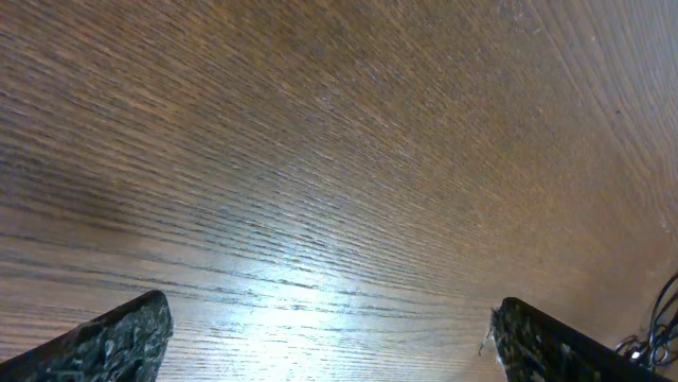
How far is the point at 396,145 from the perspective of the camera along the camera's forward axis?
0.454 feet

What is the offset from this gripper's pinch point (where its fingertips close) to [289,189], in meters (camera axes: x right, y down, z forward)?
(-0.017, -0.034, 0.027)

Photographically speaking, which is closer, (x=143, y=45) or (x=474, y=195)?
(x=143, y=45)

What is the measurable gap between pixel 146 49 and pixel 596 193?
0.286 m

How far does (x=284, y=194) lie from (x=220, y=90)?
41mm

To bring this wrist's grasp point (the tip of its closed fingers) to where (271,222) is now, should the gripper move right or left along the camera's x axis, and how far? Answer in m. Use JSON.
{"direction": "left", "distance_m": 0.024}

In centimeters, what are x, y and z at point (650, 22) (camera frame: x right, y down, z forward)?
(17.8, -9.6, 19.5)

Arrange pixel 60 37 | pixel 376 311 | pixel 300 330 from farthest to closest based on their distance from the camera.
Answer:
pixel 376 311
pixel 300 330
pixel 60 37

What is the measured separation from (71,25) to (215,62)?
0.106 feet

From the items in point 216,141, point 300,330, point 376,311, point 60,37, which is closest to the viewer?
point 60,37

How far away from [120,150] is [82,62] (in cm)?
2.3

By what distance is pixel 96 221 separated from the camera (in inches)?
3.80

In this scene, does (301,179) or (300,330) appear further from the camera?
(300,330)

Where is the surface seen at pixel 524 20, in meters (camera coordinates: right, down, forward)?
(0.079, -0.073, 0.146)

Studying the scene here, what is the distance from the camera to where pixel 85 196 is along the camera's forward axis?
9.3 centimetres

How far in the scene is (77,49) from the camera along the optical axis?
8.1 cm

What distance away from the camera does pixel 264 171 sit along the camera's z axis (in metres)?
0.115

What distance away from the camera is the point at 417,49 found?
0.412 feet

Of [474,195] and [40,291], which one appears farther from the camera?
[474,195]

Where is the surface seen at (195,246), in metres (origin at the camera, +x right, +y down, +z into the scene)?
(-0.048, 0.018, 0.114)

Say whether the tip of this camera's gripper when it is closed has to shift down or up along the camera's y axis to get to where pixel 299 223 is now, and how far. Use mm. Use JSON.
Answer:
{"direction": "up", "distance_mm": 22}

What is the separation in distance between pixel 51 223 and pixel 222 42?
6.7 cm

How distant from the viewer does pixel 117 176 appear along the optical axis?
0.095 metres

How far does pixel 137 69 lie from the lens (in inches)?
3.45

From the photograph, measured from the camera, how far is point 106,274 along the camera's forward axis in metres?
0.103

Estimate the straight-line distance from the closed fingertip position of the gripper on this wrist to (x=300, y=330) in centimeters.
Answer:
6.6

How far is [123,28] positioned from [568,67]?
0.193 metres
